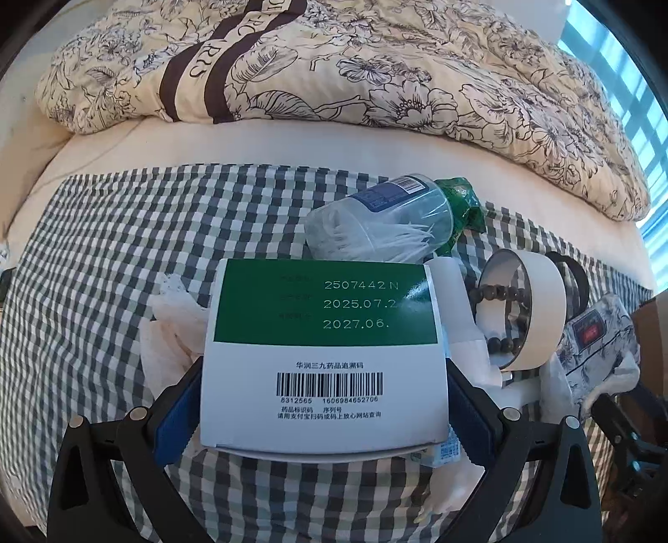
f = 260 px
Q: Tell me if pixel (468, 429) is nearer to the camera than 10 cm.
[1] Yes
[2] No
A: 1
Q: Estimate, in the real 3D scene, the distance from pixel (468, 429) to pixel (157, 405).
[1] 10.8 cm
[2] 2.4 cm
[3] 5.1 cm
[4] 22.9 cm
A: 1
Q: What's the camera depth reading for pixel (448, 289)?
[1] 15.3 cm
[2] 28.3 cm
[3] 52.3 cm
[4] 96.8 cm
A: 1
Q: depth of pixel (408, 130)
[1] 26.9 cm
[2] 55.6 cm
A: 1
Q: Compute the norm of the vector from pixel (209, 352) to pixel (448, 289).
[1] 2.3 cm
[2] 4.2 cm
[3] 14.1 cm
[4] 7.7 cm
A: 3
